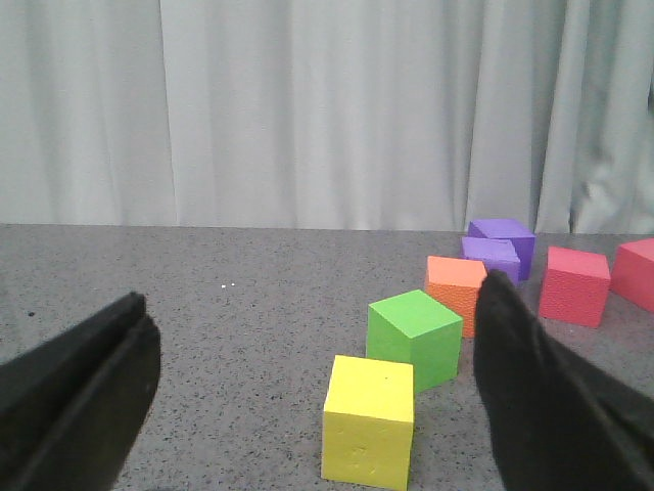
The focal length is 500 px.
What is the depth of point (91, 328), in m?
0.081
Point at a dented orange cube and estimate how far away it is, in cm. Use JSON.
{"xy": [453, 280], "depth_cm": 50.7}
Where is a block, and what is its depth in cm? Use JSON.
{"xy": [369, 403], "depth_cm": 34.1}
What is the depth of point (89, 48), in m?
0.697
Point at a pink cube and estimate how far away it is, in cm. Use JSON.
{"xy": [577, 276], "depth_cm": 52.8}
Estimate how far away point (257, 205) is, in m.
0.771
